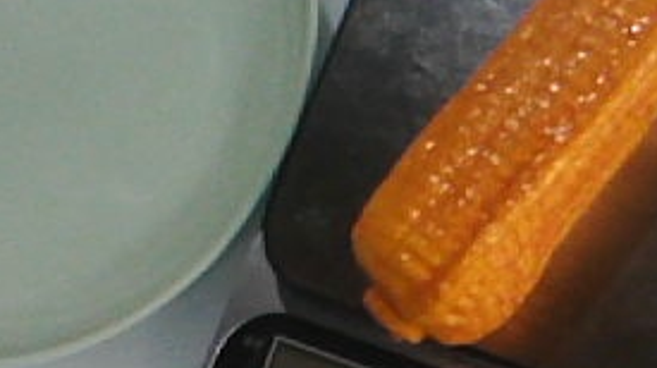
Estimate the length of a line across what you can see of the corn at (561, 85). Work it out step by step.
Real size: about 3.9 cm
Opposite edges: (503, 42), (637, 142)
Size in the image = sqrt((637 - 503)^2 + (142 - 42)^2) = 167 px
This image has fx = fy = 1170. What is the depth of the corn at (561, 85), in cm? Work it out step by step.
Depth = focal length * real size / size in the image = 1170 * 3.9 / 167 = 27.3 cm
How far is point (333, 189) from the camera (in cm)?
31.6
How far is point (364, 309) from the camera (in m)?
0.308
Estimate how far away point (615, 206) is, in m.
0.296
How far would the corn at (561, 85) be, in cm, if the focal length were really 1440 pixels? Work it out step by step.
Depth = focal length * real size / size in the image = 1440 * 3.9 / 167 = 33.6 cm
